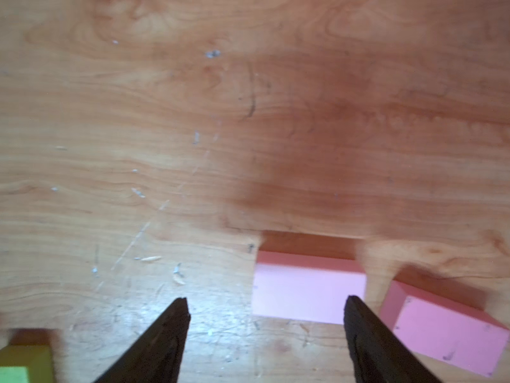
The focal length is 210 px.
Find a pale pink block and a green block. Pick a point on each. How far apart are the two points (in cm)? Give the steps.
Pale pink block: at (302, 286), depth ≈ 11.5 cm
Green block: at (19, 363), depth ≈ 12.8 cm
Gap in the image plane ≈ 17.3 cm
Depth gap = 12.8 − 11.5 = 1.3 cm
Distance = √(gap in the image plane² + depth gap²) = √(17.3² + 1.3²) = 17.3 cm
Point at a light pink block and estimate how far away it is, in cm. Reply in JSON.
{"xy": [442, 329], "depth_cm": 11.4}
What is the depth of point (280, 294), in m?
0.12
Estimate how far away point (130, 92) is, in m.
0.12
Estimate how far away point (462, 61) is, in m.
0.12
